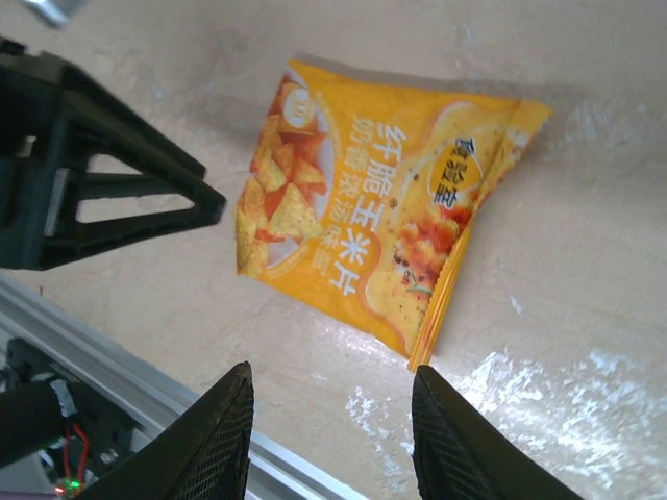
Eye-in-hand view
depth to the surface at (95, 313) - 37 cm
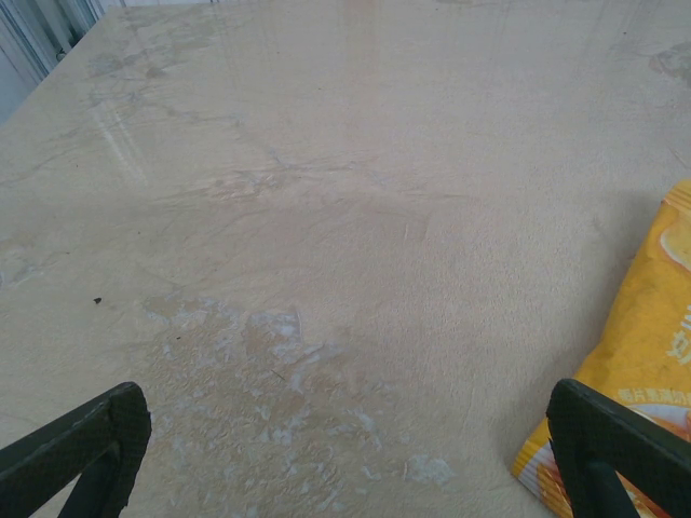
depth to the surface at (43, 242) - 22 cm
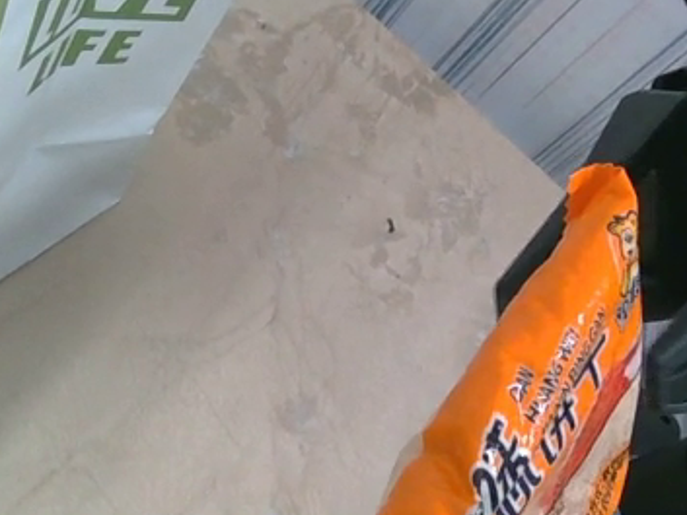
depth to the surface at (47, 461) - 28 cm
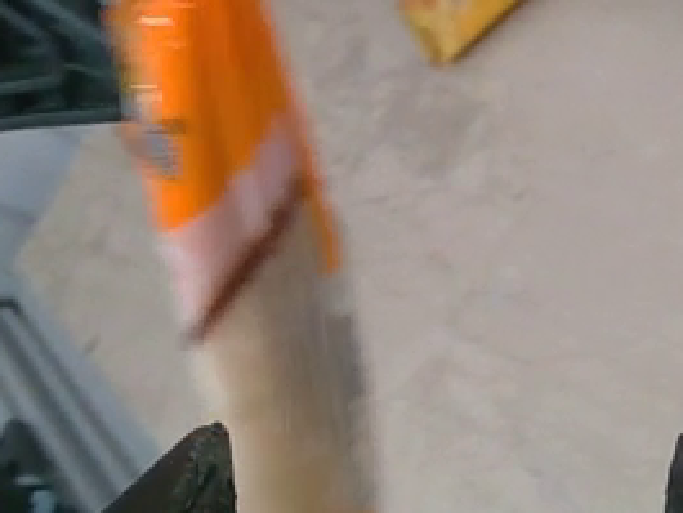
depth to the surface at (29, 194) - 86 cm
